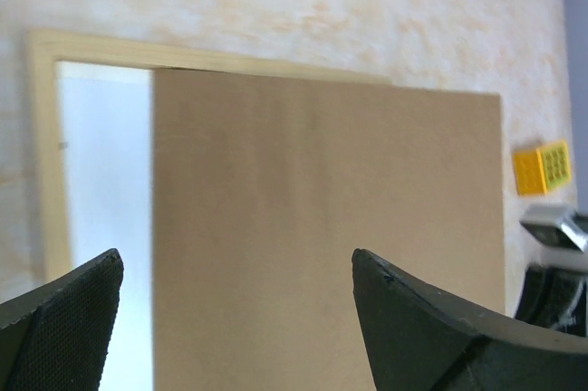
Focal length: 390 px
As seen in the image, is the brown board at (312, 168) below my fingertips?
no

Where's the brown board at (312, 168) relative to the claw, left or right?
right

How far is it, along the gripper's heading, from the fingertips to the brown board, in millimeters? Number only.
152

